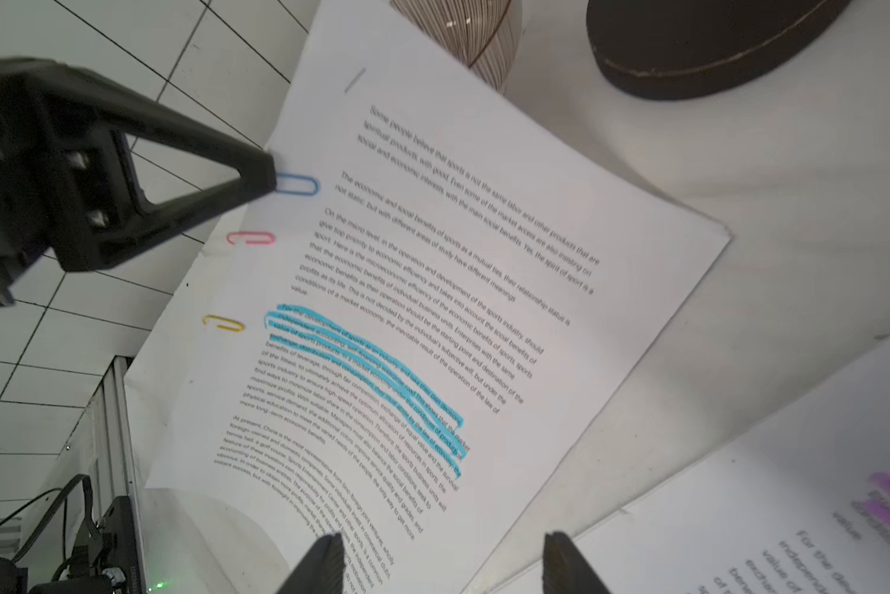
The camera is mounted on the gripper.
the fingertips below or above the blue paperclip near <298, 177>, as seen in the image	below
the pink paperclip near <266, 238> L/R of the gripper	left
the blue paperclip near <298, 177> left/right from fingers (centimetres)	7.1 left
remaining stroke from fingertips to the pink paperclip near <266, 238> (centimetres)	14.5
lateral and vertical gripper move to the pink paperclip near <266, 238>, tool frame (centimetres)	9.2 left / 3.3 up
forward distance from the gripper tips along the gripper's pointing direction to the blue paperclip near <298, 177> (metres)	0.144
